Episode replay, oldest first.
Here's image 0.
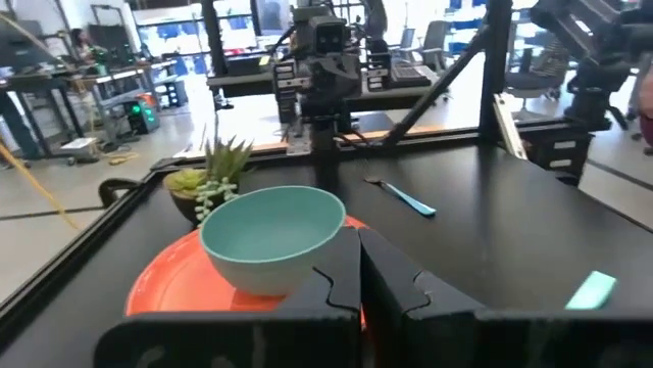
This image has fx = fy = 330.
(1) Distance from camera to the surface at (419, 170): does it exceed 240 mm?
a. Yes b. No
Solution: a
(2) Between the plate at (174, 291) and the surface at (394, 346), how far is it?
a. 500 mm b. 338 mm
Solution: b
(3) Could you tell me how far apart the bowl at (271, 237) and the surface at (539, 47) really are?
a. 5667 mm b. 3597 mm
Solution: b
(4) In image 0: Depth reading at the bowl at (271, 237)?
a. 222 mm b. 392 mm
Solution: b
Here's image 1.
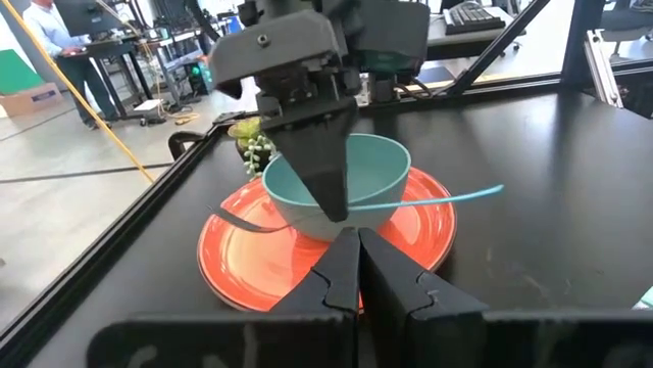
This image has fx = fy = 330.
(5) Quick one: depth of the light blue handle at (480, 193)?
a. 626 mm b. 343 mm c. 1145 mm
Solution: b
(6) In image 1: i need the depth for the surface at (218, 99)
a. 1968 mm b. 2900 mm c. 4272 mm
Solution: c
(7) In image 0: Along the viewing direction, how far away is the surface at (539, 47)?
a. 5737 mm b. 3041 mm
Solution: b
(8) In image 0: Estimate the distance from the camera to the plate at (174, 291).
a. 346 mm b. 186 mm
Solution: a
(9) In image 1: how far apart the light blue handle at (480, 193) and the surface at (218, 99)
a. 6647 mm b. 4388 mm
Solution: b
